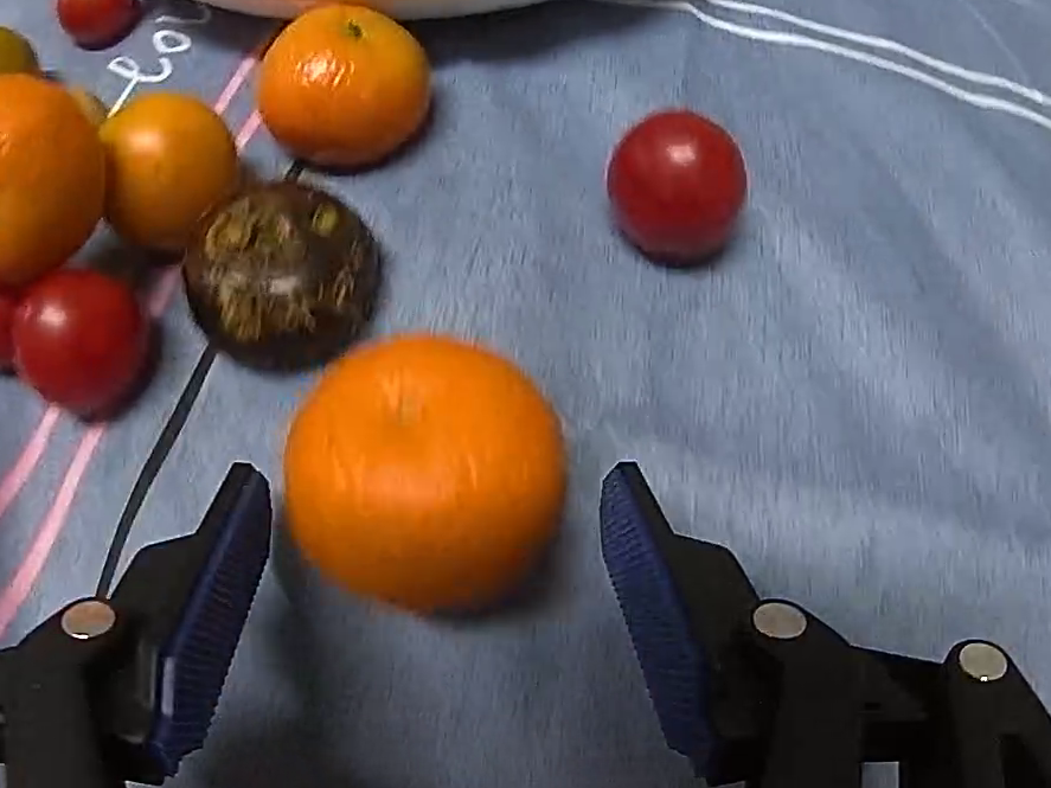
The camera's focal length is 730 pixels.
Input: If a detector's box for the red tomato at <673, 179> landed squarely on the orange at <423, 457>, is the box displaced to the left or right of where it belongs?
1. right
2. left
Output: 2.
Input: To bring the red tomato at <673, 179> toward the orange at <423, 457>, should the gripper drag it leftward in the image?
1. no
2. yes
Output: 2.
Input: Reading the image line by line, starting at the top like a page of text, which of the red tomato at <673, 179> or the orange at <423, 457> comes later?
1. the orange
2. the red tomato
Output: 1.
